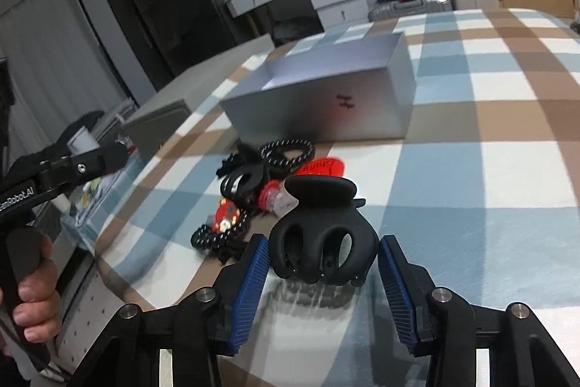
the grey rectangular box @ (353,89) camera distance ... 204 mm
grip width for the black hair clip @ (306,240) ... 46 mm
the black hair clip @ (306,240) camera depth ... 113 mm
